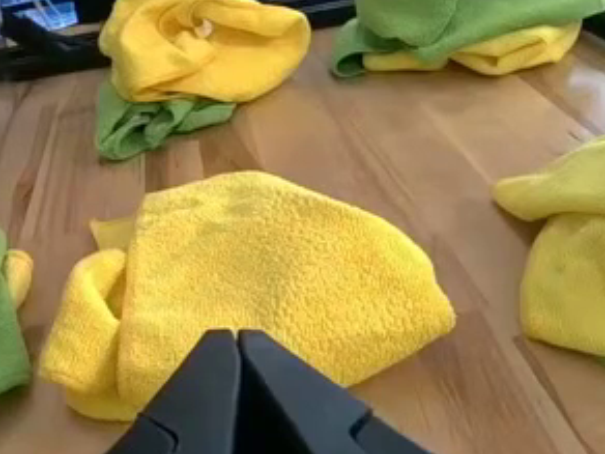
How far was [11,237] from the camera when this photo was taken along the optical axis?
44.0 centimetres

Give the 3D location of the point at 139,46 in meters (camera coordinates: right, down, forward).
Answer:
(-0.128, -0.142, 0.519)

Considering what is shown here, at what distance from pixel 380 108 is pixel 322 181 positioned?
0.393ft

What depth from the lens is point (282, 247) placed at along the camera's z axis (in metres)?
0.310

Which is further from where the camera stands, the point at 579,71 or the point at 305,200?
the point at 579,71

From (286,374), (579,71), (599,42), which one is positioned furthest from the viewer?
(599,42)

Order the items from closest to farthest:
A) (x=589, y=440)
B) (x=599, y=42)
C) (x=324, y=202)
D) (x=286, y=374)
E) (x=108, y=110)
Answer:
(x=286, y=374) → (x=589, y=440) → (x=324, y=202) → (x=108, y=110) → (x=599, y=42)

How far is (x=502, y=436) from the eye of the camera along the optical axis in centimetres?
29.2

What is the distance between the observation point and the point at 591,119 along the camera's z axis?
1.708 ft

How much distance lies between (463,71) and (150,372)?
43.8cm

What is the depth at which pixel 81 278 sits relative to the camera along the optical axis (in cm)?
30.3

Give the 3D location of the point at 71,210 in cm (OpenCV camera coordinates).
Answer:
(-16.7, -1.2, 46.7)

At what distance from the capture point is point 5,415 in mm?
307

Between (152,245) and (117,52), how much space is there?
0.246 meters

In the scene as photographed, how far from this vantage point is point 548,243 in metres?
0.360

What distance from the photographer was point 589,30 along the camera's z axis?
671 millimetres

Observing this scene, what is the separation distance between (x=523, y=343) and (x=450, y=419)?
0.198 feet

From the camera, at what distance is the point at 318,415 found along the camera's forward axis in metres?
0.075

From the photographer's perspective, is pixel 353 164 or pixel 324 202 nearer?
pixel 324 202

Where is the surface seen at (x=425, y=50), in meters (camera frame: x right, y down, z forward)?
(0.101, -0.149, 0.601)

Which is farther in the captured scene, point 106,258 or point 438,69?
point 438,69

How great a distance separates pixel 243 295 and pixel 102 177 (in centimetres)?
25.2

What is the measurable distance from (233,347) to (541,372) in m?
0.258
